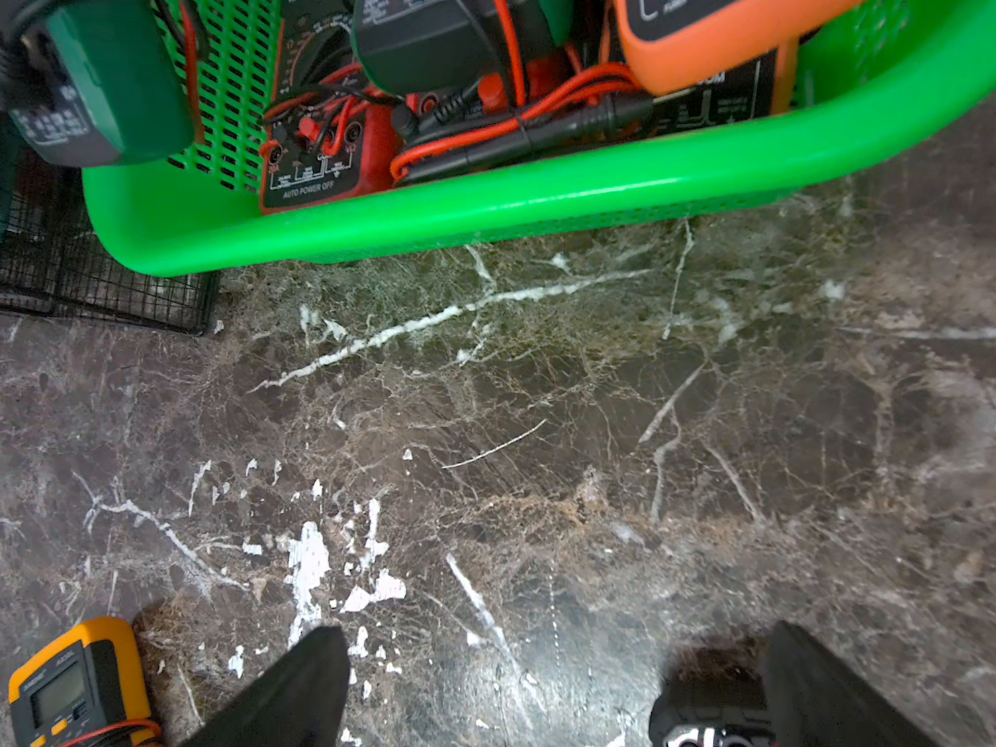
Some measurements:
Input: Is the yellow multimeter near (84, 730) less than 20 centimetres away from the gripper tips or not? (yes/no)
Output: no
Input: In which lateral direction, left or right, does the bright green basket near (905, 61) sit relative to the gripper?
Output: right
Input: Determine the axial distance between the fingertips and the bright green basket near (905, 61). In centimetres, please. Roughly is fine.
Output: approximately 6 centimetres
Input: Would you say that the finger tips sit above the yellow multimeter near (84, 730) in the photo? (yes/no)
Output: yes
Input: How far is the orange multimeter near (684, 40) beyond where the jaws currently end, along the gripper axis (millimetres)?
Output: approximately 87 millimetres
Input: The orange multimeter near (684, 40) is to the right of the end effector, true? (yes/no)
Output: yes
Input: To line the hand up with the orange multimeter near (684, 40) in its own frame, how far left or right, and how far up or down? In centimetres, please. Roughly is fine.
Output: 3 centimetres to the right, 12 centimetres up
